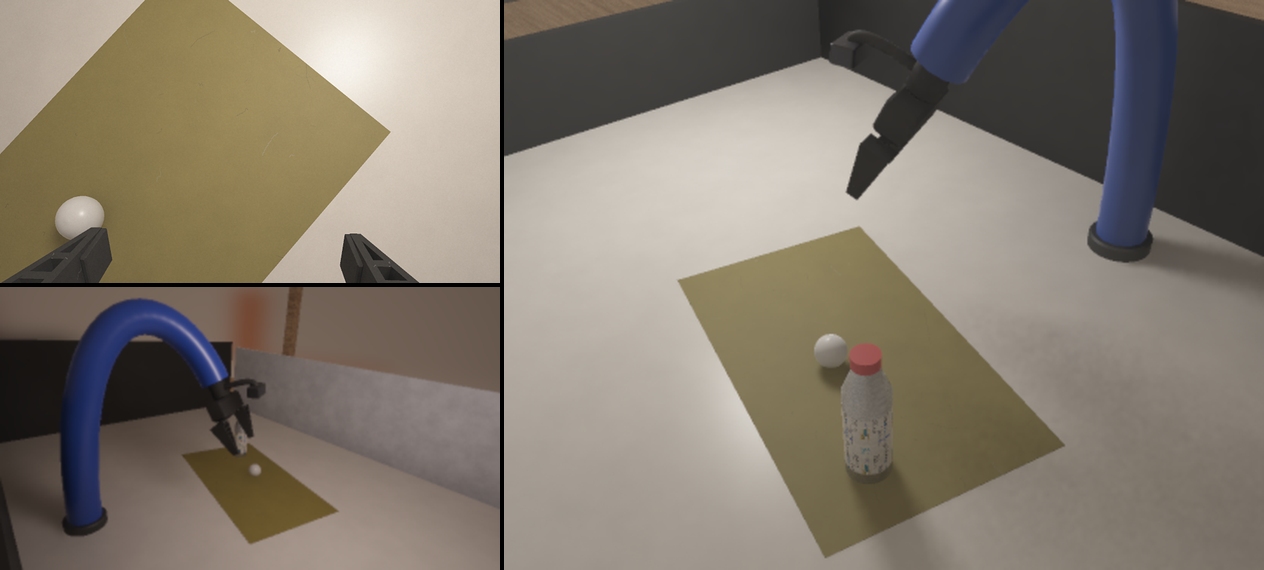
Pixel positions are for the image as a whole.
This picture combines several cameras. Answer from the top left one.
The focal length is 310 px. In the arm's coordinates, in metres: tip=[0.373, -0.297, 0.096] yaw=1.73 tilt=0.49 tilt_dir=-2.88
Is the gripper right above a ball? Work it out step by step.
Ball: at (79, 216)
Going straight down, the gripper lands at: (249, 208)
Error right in the picture ≈ -0.145 m
Error up in the picture ≈ -0.008 m
Picture right, in the arm's axes = (cos(yaw), sin(yaw)) = (cos(1.73), sin(1.73)) = (-0.159, 0.987)
Picture up, in the arm's axes = (-sin(yaw), cos(yaw)) = (-0.987, -0.159)
Move = error right * picture right + error up * picture up = -0.145 * (-0.159, 0.987) + (-0.008) * (-0.987, -0.159) = (0.031, -0.142) m
Target = tip + move = (0.373, -0.297) + (0.031, -0.142) = (0.404, -0.439) m
Length of the move = sqrt(0.031^2 + (-0.142)^2) = 0.145 m
Lined up (within 0.02 m)? 0.145 >= 0.02, so no
